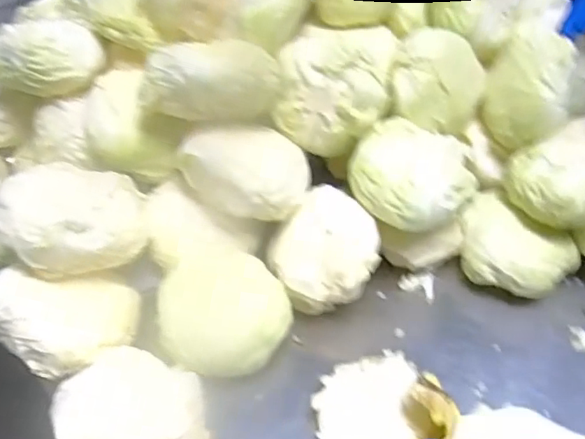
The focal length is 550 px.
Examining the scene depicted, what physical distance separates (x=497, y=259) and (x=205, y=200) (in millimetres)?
371

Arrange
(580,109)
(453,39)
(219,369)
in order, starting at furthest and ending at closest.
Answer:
(580,109)
(453,39)
(219,369)

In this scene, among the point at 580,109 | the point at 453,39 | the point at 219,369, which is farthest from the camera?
the point at 580,109

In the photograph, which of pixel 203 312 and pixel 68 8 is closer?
pixel 203 312

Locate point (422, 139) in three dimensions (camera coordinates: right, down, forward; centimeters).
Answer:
(15.1, -9.3, 63.3)

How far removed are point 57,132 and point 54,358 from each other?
0.309m

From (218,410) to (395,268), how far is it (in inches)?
11.90

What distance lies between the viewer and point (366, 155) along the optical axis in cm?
64.2

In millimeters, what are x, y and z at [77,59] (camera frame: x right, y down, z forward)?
(-281, -209, 715)

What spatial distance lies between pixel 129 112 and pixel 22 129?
0.674 feet

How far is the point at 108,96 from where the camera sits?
0.686 meters

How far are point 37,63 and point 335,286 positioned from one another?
1.507 feet

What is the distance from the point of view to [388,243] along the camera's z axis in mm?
693

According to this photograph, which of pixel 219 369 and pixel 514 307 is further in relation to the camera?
pixel 514 307

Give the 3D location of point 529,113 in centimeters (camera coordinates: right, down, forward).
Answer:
(29.4, -13.2, 67.8)

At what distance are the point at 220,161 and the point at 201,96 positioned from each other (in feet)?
0.245

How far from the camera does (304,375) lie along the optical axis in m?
0.621

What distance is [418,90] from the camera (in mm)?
681

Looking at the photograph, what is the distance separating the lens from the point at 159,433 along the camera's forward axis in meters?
0.513

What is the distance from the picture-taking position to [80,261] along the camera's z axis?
22.60 inches

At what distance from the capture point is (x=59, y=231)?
0.551m

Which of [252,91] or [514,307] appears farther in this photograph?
[514,307]

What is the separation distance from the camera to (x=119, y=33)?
2.359 ft
